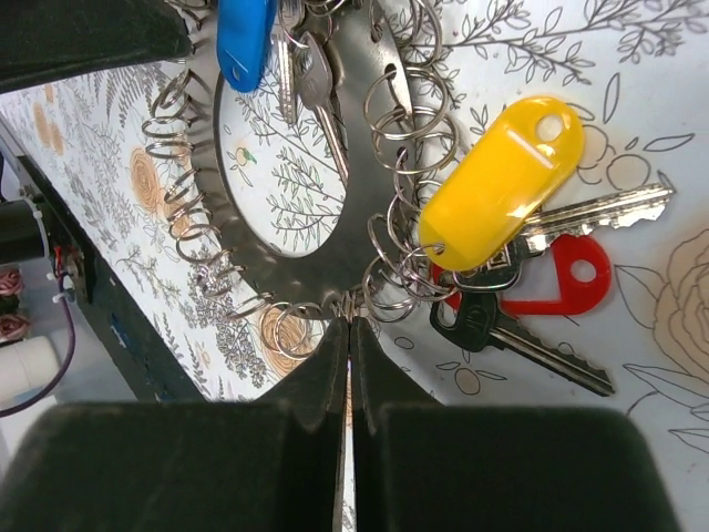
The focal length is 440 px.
If the camera were pointing due north, would the dark-headed key near <481, 326> be west or east of the silver key near <314, 83>?

East

Suppose someone mistakenly exchanged the positions of the silver key near <314, 83> and the yellow tag near <530, 150>. Would the silver key near <314, 83> end up on the left or right of the yellow tag near <530, 150> from this camera's view?

Right

Which side of the dark-headed key near <481, 326> would you tap to send it toward the middle of the picture, right or left?

Right

Measured horizontally, which side edge of the photo is a shorter distance from the yellow tag near <530, 150>: left or right?

Right

In OpenGL-style texture coordinates with v = 0 at the bottom of the image, which has the smaller v, the silver key near <314, 83> or the dark-headed key near <481, 326>?

The dark-headed key

